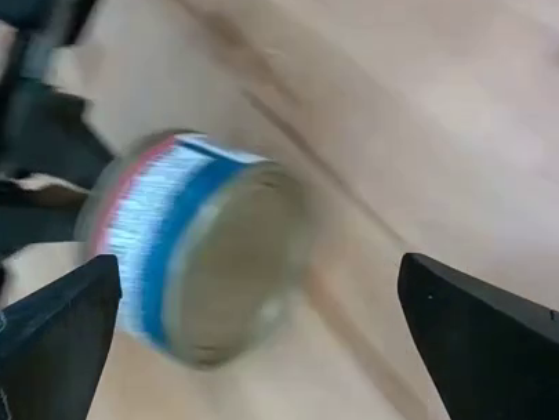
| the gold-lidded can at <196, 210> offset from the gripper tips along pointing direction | 0.03 m. |
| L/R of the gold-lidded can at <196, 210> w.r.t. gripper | Left. |
